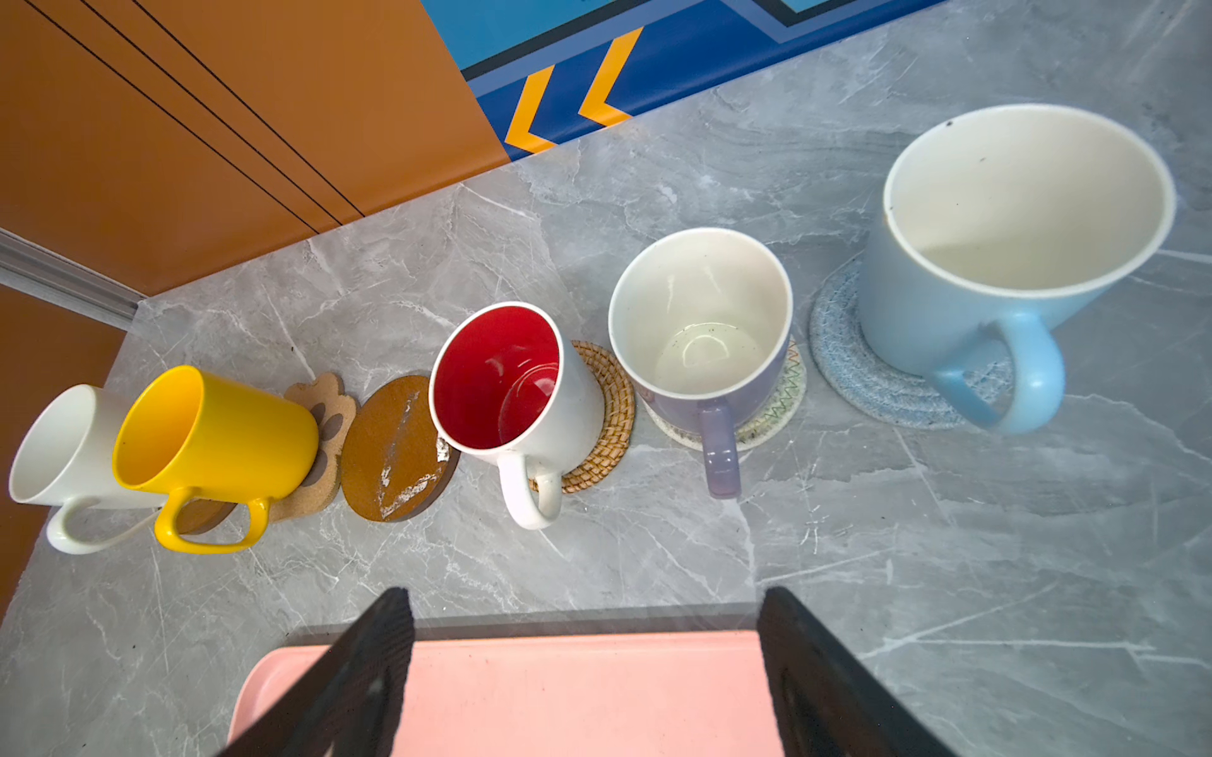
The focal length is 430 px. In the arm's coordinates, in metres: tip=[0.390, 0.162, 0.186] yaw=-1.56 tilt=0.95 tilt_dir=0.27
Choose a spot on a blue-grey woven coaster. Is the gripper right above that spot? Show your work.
Blue-grey woven coaster: pixel (894, 395)
Where the gripper would land: (691, 590)
Gap right in the picture ≈ 0.123 m
Gap up in the picture ≈ 0.093 m
Picture right, in the arm's axes = (cos(yaw), sin(yaw)) = (cos(-1.56), sin(-1.56)) = (0.011, -1.000)
Picture up, in the arm's axes = (-sin(yaw), cos(yaw)) = (1.000, 0.011)
Move = gap right × picture right + gap up × picture up = 0.123 × (0.011, -1.000) + 0.093 × (1.000, 0.011) = (0.094, -0.122) m
New position = tip + move = (0.390, 0.162) + (0.094, -0.122) = (0.484, 0.040) m
Length of the move = √(0.094² + (-0.122)²) = 0.154 m
Lined up (within 0.02 m)? 0.154 ≥ 0.02, so no
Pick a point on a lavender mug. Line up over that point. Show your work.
Lavender mug: pixel (701, 303)
Where the gripper would land: (691, 590)
Gap right in the picture ≈ 0.027 m
Gap up in the picture ≈ 0.152 m
Picture right, in the arm's axes = (cos(yaw), sin(yaw)) = (cos(-1.56), sin(-1.56)) = (0.011, -1.000)
Picture up, in the arm's axes = (-sin(yaw), cos(yaw)) = (1.000, 0.011)
Move = gap right × picture right + gap up × picture up = 0.027 × (0.011, -1.000) + 0.152 × (1.000, 0.011) = (0.152, -0.025) m
New position = tip + move = (0.390, 0.162) + (0.152, -0.025) = (0.542, 0.137) m
Length of the move = √(0.152² + (-0.025)²) = 0.154 m
Lined up to begin with (within 0.02 m)? 0.154 ≥ 0.02, so no
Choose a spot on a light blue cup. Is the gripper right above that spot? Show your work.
Light blue cup: pixel (1029, 195)
Where the gripper would land: (691, 590)
Gap right in the picture ≈ 0.173 m
Gap up in the picture ≈ 0.148 m
Picture right, in the arm's axes = (cos(yaw), sin(yaw)) = (cos(-1.56), sin(-1.56)) = (0.011, -1.000)
Picture up, in the arm's axes = (-sin(yaw), cos(yaw)) = (1.000, 0.011)
Move = gap right × picture right + gap up × picture up = 0.173 × (0.011, -1.000) + 0.148 × (1.000, 0.011) = (0.150, -0.171) m
New position = tip + move = (0.390, 0.162) + (0.150, -0.171) = (0.540, -0.009) m
Length of the move = √(0.150² + (-0.171)²) = 0.227 m
Lined up (within 0.02 m)? 0.227 ≥ 0.02, so no
